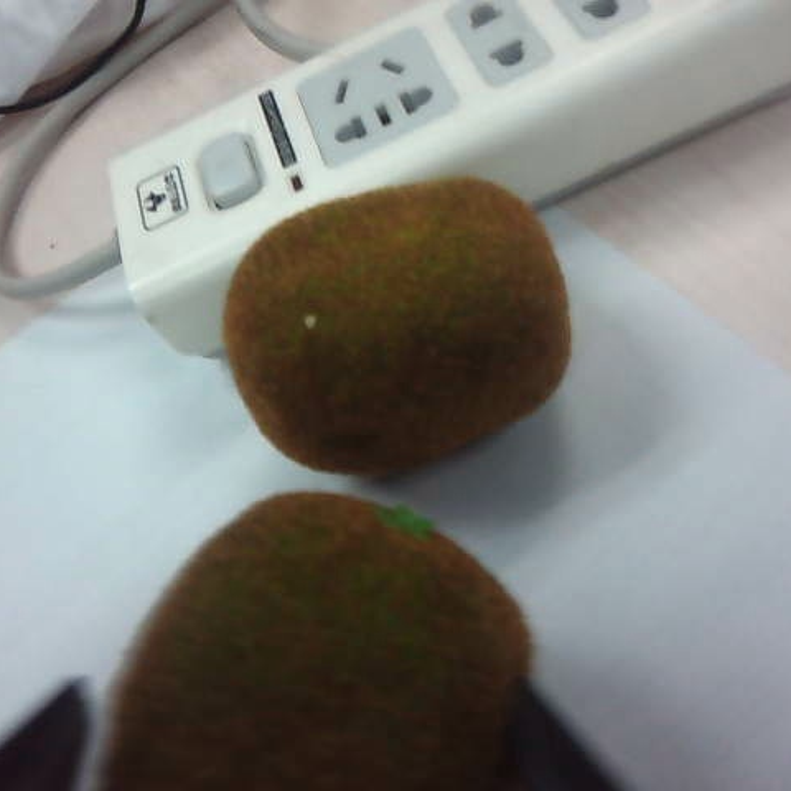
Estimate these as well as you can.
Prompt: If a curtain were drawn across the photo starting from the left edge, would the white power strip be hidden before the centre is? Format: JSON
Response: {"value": "no"}

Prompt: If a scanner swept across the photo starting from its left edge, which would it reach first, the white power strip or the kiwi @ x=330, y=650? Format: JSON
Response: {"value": "the kiwi"}

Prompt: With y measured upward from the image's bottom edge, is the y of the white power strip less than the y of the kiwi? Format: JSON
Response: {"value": "no"}

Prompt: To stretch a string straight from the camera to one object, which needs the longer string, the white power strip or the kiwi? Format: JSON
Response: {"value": "the white power strip"}

